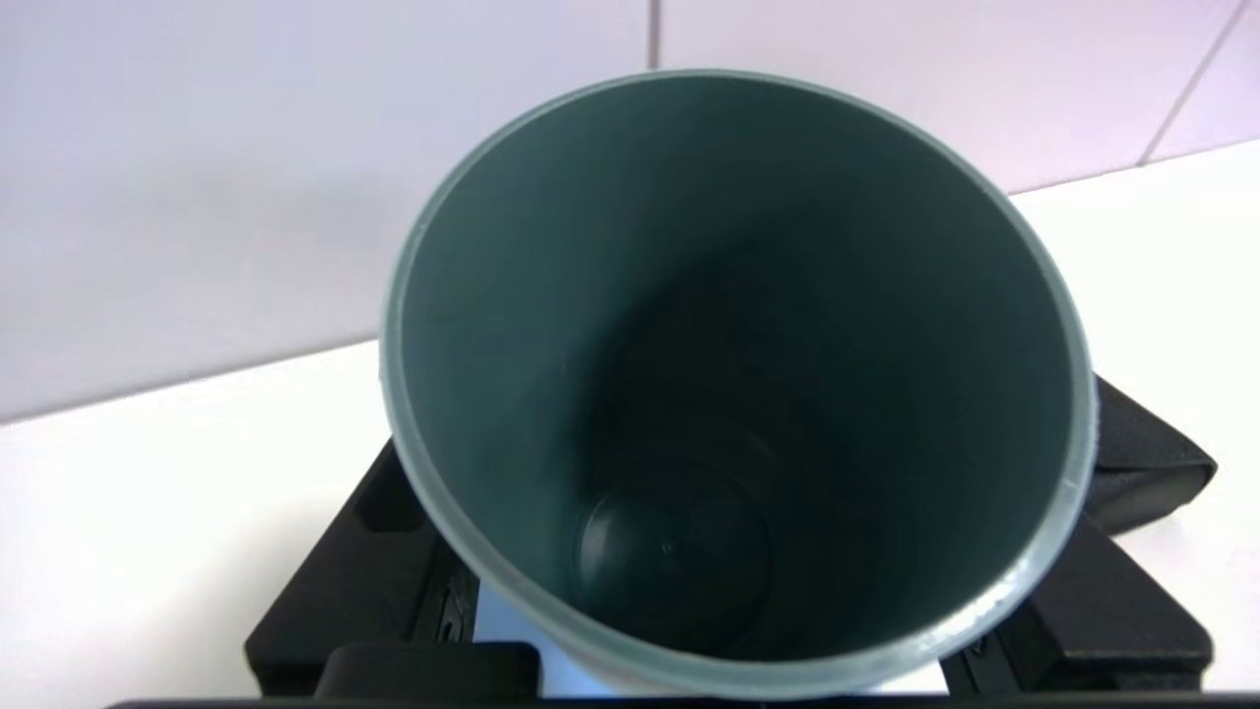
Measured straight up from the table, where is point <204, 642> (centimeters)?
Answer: 0.0
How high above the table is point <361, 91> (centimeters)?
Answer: 13.8
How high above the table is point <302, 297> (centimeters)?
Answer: 4.0
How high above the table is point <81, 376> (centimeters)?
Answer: 2.3
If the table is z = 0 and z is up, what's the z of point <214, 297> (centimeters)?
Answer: 5.2
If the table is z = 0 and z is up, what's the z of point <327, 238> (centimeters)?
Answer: 7.2
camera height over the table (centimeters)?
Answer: 24.5
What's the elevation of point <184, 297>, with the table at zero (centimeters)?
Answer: 5.5
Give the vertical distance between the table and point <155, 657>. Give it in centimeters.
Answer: 0.0
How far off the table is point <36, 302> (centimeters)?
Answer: 6.8
